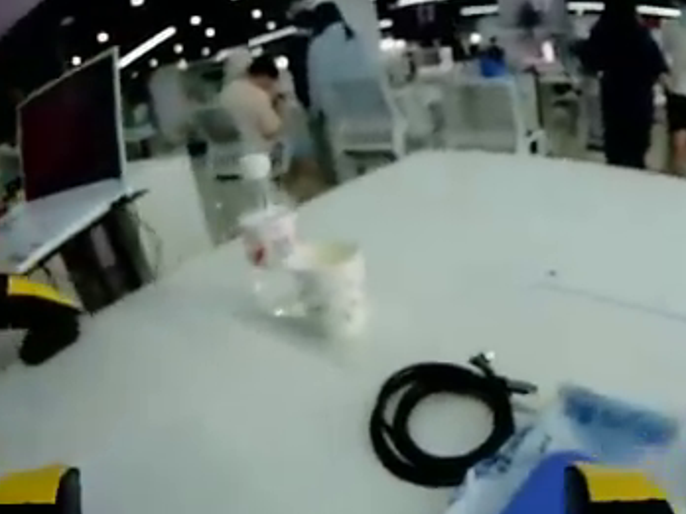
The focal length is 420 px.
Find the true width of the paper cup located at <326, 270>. I'd say 2.4 inches.
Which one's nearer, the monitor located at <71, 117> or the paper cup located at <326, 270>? Pretty sure it's the paper cup.
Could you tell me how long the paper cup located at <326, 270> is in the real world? It's 3.7 inches long.
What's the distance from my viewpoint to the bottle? About 16.3 inches.
